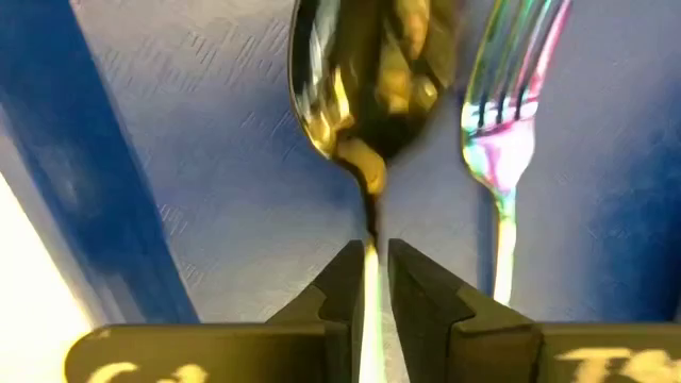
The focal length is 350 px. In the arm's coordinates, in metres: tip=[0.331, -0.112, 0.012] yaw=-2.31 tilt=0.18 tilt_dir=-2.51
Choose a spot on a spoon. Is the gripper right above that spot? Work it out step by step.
Spoon: pixel (366, 86)
Going straight down, the gripper lands at: (363, 229)
Error right in the image ≈ -0.003 m
Error up in the image ≈ 0.051 m
Image right, in the arm's axes = (cos(yaw), sin(yaw)) = (cos(-2.31), sin(-2.31)) = (-0.674, -0.739)
Image up, in the arm's axes = (-sin(yaw), cos(yaw)) = (0.739, -0.674)
Move = error right × image right + error up × image up = -0.003 × (-0.674, -0.739) + 0.051 × (0.739, -0.674) = (0.040, -0.032) m
Target = tip + move = (0.331, -0.112) + (0.040, -0.032) = (0.371, -0.144) m
Distance to move = √(0.040² + (-0.032)²) = 0.051 m
Lined up (within 0.02 m)? 0.051 ≥ 0.02, so no
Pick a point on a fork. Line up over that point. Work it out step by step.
Fork: pixel (511, 138)
Going straight down, the gripper lands at: (363, 229)
Error right in the image ≈ 0.050 m
Error up in the image ≈ 0.033 m
Image right, in the arm's axes = (cos(yaw), sin(yaw)) = (cos(-2.31), sin(-2.31)) = (-0.674, -0.739)
Image up, in the arm's axes = (-sin(yaw), cos(yaw)) = (0.739, -0.674)
Move = error right × image right + error up × image up = 0.050 × (-0.674, -0.739) + 0.033 × (0.739, -0.674) = (-0.009, -0.059) m
Target = tip + move = (0.331, -0.112) + (-0.009, -0.059) = (0.322, -0.171) m
Distance to move = √((-0.009)² + (-0.059)²) = 0.060 m
Already lined up (within 0.02 m)? 0.060 ≥ 0.02, so no
